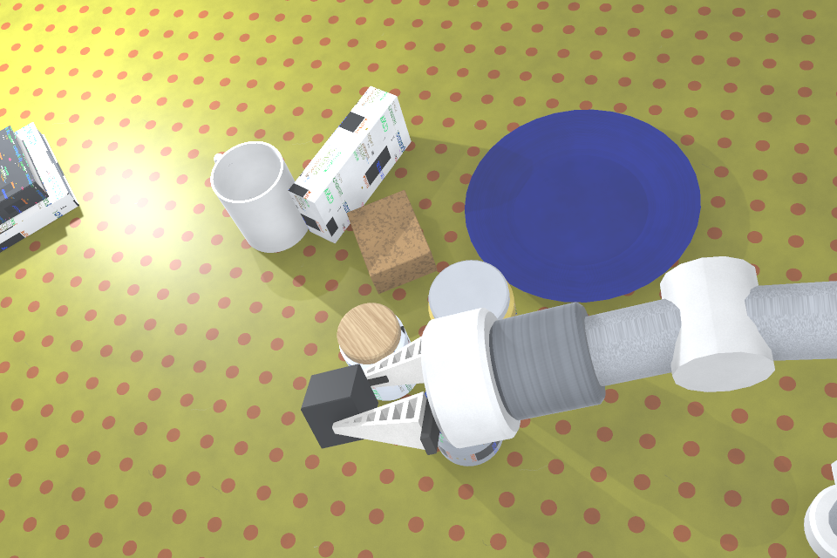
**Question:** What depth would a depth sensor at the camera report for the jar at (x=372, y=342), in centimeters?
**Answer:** 87.9cm

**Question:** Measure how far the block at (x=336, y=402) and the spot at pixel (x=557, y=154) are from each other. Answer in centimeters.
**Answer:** 61.7cm

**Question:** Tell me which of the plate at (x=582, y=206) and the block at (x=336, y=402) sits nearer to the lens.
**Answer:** the block

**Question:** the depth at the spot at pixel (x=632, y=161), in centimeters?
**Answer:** 104.9cm

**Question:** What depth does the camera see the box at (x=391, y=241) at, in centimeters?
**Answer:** 101.4cm

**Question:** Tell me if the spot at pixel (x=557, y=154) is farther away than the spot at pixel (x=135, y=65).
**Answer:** nope

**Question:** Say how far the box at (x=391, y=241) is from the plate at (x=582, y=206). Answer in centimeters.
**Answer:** 22.7cm

